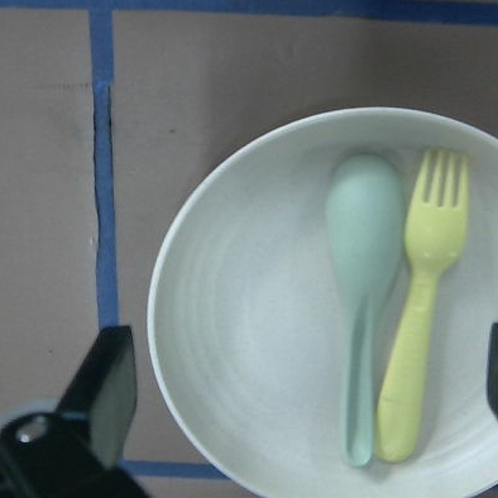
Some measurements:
- the plate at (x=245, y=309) forward distance from tips along the gripper's pointing direction: 120 mm
- the plate left/right of gripper: Left
